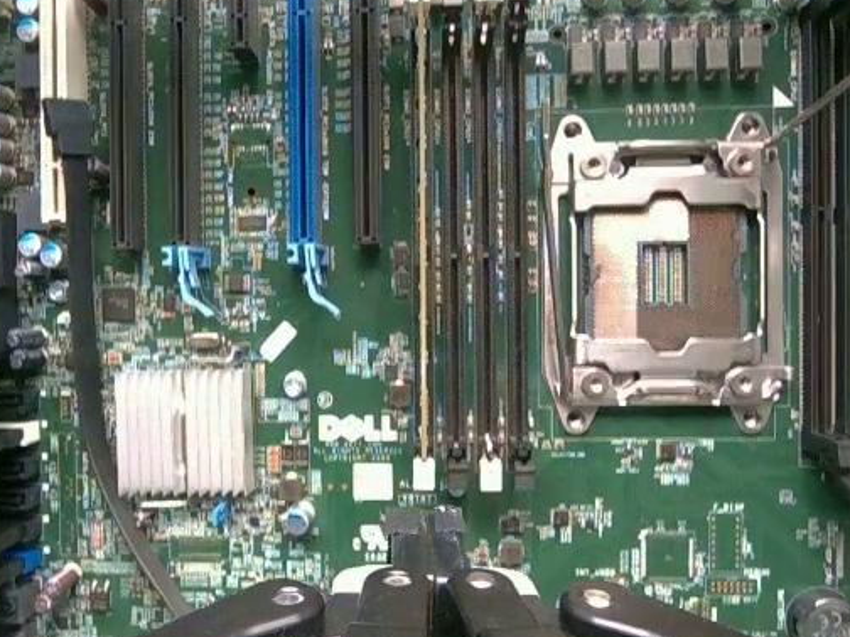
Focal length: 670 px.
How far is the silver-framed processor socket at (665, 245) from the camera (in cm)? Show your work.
True span ≈ 8.5 cm
Edges: (665, 141), (667, 406)
Apparent span = √((667 − 665)² + (406 − 141)²) = 265 px
Depth = focal length × true span / apparent span = 670 × 8.5 / 265 = 21.5 cm
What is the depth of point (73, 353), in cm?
22.5
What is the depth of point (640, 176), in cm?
21.0
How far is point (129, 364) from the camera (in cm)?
23.0
